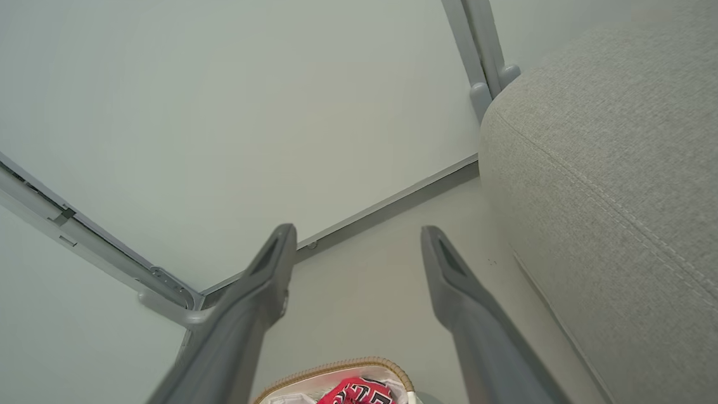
The basket at <335, 366> is at a depth of 44.7 cm.
The spot at <99, 54> lies at roughly 54.5 cm from the camera.
The distance from the camera to the spot at <487, 371> is 6.4 cm.
